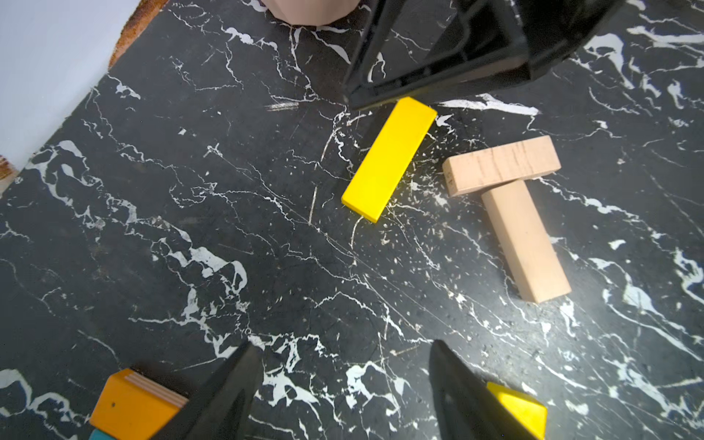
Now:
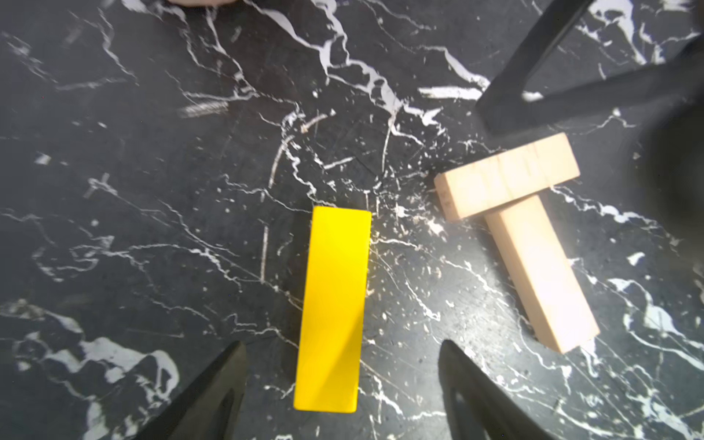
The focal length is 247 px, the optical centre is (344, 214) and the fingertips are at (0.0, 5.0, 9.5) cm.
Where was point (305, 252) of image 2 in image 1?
[341, 205]
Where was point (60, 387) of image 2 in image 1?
[174, 275]
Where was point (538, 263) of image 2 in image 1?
[520, 231]
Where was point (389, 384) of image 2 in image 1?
[394, 311]
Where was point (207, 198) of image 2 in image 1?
[279, 164]
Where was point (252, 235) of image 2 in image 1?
[306, 192]
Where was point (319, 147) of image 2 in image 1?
[358, 136]
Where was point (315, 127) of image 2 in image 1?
[356, 122]
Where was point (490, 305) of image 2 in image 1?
[481, 264]
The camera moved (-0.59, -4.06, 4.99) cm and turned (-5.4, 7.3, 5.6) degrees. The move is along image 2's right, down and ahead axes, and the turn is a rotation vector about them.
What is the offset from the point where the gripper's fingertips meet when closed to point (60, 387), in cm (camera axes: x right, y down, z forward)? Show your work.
In image 1: (174, 275)
Lens distortion: small
Corrected for the turn = (174, 275) rotated by (5.4, -7.3, -5.6) degrees = (134, 275)
Parallax in y = 275 - 387 = -112 px
Pixels from centre = 275 - 214 = 61 px
Depth = (focal length * move down - pixels from centre * move ahead) / parallax = (247 * (-4.06) - 61 * 4.99) / (-112) = (-1002.82 - 304.39) / (-112) = -1307.21 / (-112) = 11.7 cm
Right of the camera ~ -13.5 cm
Down from the camera ~ 7.8 cm
From the fingertips = (right, down, depth) - fingertips = (-13.5, 7.8, 11.7) - (0.0, 5.0, 9.5) = (-13.5, 2.8, 2.2) cm
Between the fingers? no
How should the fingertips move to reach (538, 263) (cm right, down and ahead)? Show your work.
In image 1: (520, 231)
Lens distortion: small
Corrected for the turn = (520, 231) rotated by (5.4, -7.3, -5.6) degrees = (476, 193)
Parallax in y = 193 - 263 = -70 px
Pixels from centre = 193 - 214 = -21 px
Depth = (focal length * move down - pixels from centre * move ahead) / parallax = (247 * (-4.06) - (-21) * 4.99) / (-70) = (-1002.82 - (-104.79)) / (-70) = -898.03 / (-70) = 12.8 cm
Right of the camera = (x - centre x) * depth / focal length = (538 - 344) * 12.8 / 247 = 10.1 cm
Down from the camera = (y - centre y) * depth / focal length = (263 - 214) * 12.8 / 247 = 2.5 cm
From the fingertips = (right, down, depth) - fingertips = (10.1, 2.5, 12.8) - (0.0, 5.0, 9.5) = (10.1, -2.5, 3.3) cm
Between the fingers? no
